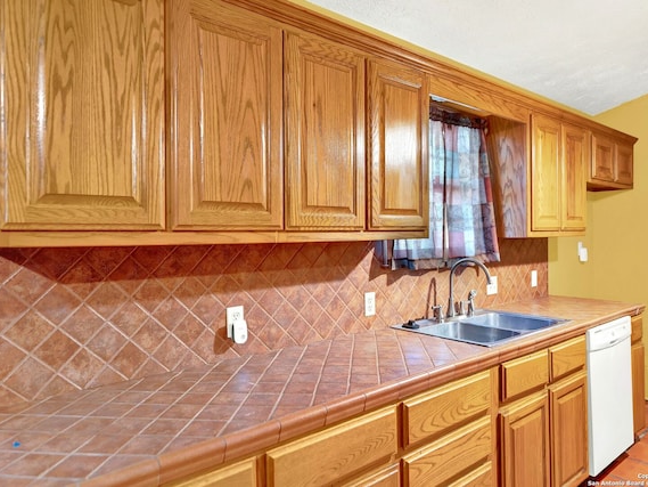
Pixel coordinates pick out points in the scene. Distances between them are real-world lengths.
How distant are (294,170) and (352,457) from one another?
92 cm

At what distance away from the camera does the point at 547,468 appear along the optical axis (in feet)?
6.61

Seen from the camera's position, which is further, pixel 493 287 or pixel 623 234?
pixel 623 234

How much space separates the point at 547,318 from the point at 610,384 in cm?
53

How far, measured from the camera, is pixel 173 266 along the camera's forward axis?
1550 mm

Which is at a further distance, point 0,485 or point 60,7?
point 60,7

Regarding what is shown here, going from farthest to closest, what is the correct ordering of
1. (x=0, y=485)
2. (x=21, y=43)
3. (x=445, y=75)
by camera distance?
(x=445, y=75) > (x=21, y=43) > (x=0, y=485)

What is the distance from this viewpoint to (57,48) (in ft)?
3.50

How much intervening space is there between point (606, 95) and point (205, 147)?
3.45m

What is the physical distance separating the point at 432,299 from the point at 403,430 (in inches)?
45.5

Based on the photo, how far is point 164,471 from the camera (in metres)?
0.93

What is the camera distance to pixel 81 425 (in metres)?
1.09

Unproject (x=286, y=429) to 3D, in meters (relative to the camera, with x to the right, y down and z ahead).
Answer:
(-0.10, 0.48, 1.12)

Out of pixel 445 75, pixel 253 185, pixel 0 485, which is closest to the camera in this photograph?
pixel 0 485

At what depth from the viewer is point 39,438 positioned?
3.38 ft

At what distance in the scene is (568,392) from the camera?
84.7 inches

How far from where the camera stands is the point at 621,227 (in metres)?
3.69

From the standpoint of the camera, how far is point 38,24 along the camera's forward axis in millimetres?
1038

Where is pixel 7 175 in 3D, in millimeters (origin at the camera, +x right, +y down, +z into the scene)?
(-736, -159, 1002)

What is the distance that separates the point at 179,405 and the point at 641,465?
2.77 m

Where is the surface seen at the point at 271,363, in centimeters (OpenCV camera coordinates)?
(-20, 45, 161)

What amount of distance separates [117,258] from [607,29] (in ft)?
9.21

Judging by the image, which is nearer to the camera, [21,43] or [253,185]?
[21,43]
